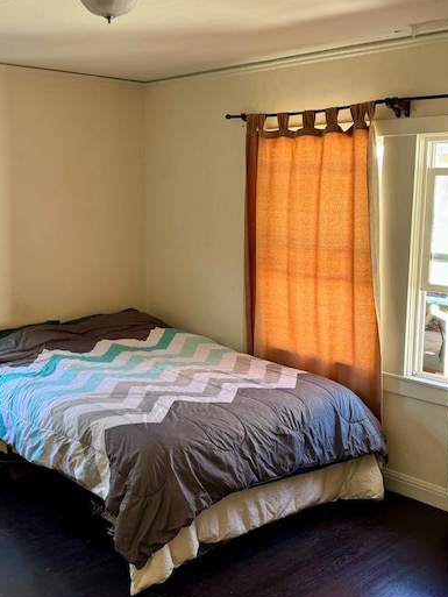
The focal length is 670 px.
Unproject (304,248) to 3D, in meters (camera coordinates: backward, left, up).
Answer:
(-4.11, -0.48, 0.30)

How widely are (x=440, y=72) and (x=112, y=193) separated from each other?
98.7 inches

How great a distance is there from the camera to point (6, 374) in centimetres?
385

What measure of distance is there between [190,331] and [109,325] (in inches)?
24.7

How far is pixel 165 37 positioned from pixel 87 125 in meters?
1.49

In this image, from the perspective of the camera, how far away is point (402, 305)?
3.78 m

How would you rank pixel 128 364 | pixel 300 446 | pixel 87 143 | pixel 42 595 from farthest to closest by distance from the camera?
1. pixel 87 143
2. pixel 128 364
3. pixel 300 446
4. pixel 42 595

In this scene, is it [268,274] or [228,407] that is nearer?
[228,407]

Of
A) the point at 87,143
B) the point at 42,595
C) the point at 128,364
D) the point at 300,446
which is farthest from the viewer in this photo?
the point at 87,143

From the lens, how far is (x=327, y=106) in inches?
158

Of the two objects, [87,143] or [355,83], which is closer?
[355,83]

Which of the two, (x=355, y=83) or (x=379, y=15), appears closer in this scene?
(x=379, y=15)

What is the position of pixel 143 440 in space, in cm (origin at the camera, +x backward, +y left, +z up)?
(-292, 35, -62)

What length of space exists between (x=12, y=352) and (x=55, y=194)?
4.04 feet

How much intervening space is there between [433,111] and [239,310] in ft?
5.97

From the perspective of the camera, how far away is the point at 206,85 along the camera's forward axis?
4.69 metres

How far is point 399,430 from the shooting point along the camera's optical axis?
3871 millimetres

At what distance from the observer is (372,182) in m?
3.73

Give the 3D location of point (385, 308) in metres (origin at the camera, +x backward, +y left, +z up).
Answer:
(-3.85, -0.90, -0.06)

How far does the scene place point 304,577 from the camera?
9.93 feet

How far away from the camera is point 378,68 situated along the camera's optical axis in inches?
148

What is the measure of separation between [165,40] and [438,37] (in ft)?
4.57

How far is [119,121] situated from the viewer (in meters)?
5.03
